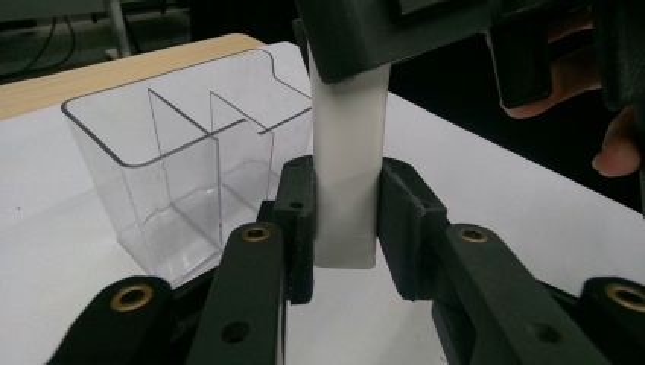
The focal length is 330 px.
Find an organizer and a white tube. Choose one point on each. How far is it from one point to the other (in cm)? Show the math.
Organizer: pixel (212, 166), depth ~ 16.8 cm
White tube: pixel (347, 102), depth ~ 8.1 cm
Gap in the image plane ~ 6.4 cm
Depth gap = 16.8 - 8.1 = 8.7 cm
Distance = sqrt(gap in the image plane**2 + depth gap**2) = sqrt(6.4**2 + 8.7**2) = 10.8 cm
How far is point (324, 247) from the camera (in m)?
0.094
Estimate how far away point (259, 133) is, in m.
0.184
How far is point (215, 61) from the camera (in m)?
0.208
